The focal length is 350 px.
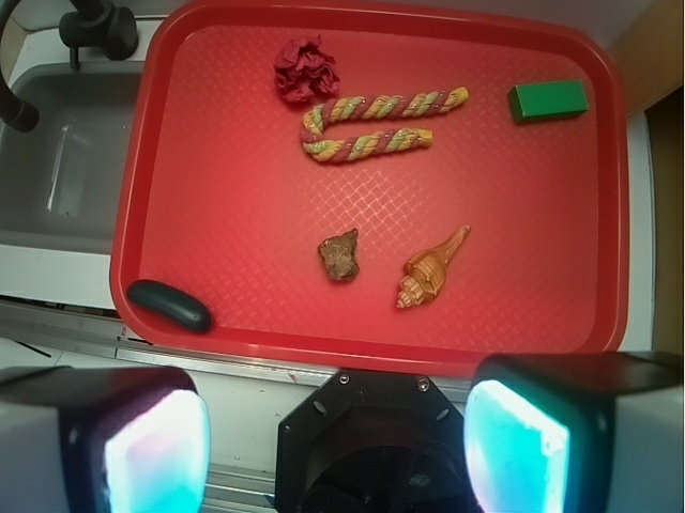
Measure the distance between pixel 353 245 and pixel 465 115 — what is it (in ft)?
0.470

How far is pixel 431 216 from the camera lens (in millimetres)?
279

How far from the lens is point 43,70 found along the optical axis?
338 millimetres

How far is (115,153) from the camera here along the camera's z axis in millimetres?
330

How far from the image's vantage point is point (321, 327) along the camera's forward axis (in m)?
0.276

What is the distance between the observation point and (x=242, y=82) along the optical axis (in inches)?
11.68

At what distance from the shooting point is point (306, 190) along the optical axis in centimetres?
28.5

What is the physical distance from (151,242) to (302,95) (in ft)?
0.571

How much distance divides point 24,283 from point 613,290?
1.669ft

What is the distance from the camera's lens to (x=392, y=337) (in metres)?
0.273

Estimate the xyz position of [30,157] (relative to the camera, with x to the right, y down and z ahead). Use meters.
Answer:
(-0.299, -0.105, 0.332)

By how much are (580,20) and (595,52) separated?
0.097 ft

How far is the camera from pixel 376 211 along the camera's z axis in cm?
28.1

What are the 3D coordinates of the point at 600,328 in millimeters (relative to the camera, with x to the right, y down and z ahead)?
(215, 52, 260)

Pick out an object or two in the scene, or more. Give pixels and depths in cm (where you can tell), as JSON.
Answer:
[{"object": "rough grey-brown shell", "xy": [340, 255], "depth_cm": 26.6}, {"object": "red textured plastic tray", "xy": [237, 246], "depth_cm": 28.4}, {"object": "tan spiral seashell", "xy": [430, 268], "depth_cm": 25.9}, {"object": "bent yellow-and-pink twisted rope", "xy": [373, 143]}, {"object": "crumpled dark-red cloth ball", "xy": [307, 70], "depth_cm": 27.7}]
